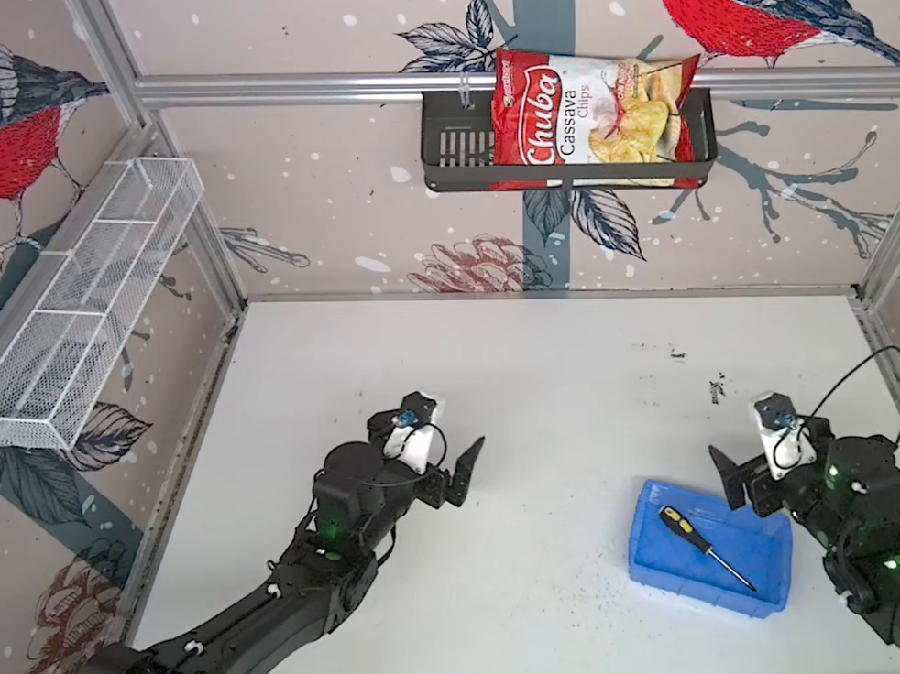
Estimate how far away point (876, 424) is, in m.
1.056
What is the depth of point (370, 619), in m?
0.868
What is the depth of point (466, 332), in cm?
124.1
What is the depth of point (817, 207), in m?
1.143
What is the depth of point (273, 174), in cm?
108.4
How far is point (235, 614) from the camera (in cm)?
53.0
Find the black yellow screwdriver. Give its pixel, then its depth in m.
(680, 522), 0.919 m
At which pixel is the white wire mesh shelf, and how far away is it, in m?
(73, 335), 0.763 m
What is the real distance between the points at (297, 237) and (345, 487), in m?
0.678
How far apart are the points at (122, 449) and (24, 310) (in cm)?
29.7
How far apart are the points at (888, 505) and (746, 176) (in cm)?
65.3
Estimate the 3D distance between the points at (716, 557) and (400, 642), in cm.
43.2
